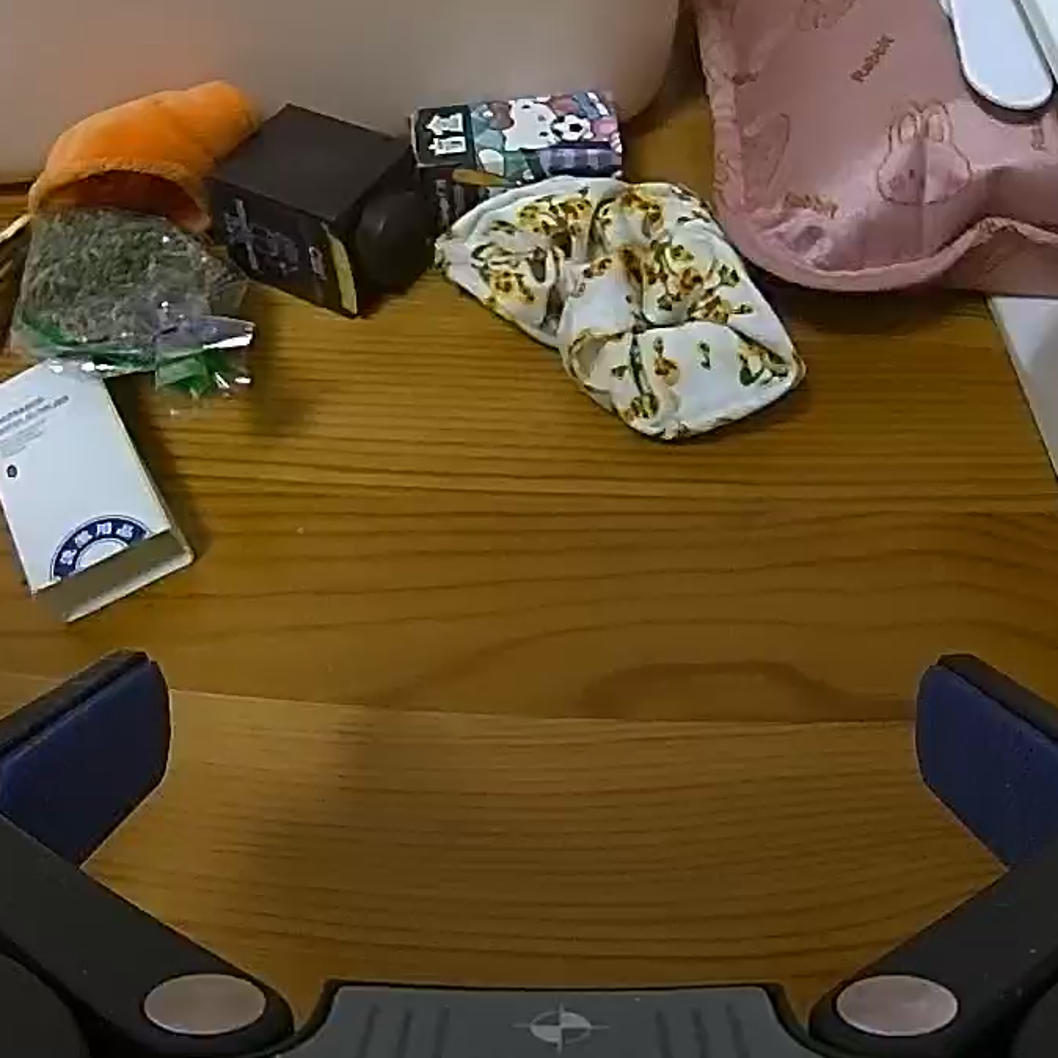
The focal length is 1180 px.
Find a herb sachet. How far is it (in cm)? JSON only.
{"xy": [120, 273], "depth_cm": 25.3}
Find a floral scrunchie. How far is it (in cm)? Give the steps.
Position in the image: (630, 297)
Endpoints: (568, 375), (708, 207)
Size in the image = sqrt((708 - 568)**2 + (375 - 207)**2) = 219 px
Physical size ~ 5.0 cm
Depth = focal length * physical size / size in the image = 1180 * 5.0 / 219 = 26.9 cm
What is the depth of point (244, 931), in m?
0.185
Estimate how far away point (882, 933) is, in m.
0.184
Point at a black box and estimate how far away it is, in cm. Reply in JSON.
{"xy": [316, 218], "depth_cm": 26.0}
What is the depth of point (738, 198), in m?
0.267
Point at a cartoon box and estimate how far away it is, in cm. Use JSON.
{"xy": [520, 132], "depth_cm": 29.0}
